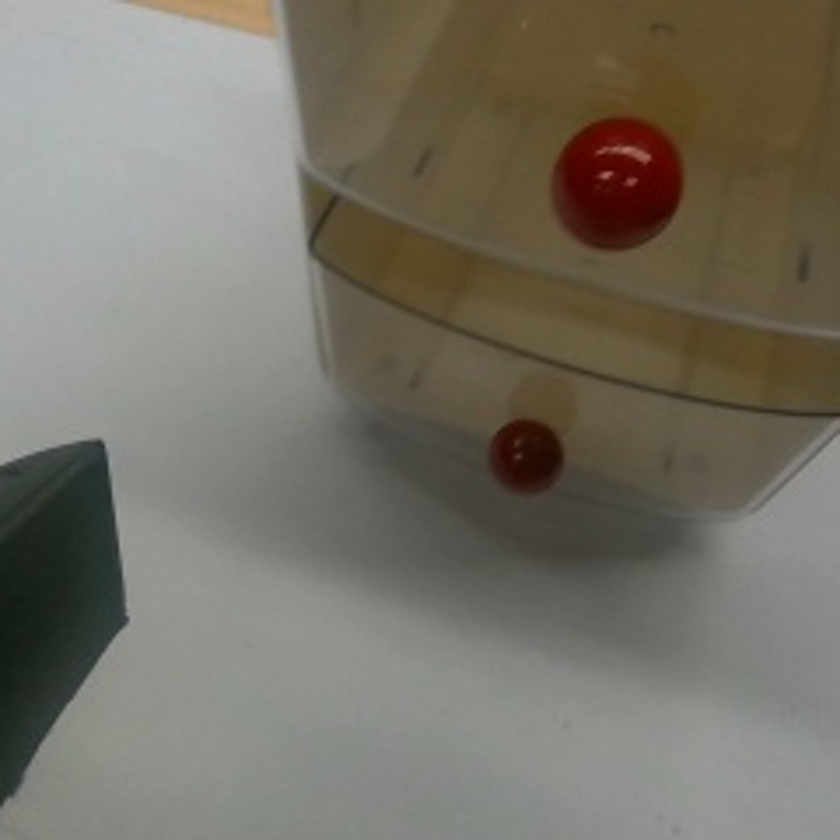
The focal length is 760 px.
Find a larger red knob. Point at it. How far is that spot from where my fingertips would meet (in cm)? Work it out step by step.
Where the fingertips would meet: at (482, 463), depth: about 11.2 cm
Larger red knob: at (617, 180), depth: about 9.9 cm
Ahead = object depth - fingertip depth = 9.9 - 11.2 = -1.3 cm
Right of the fingertips: about 1.7 cm
Down from the fingertips: about -3.8 cm
Total distance = sqrt(ahead^2 + right^2 + down^2) = sqrt((-1.3)^2 + 1.7^2 + (-3.8)^2) = 4.4 cm
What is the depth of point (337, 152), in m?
0.151
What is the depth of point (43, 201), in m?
0.284
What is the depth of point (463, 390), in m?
0.184
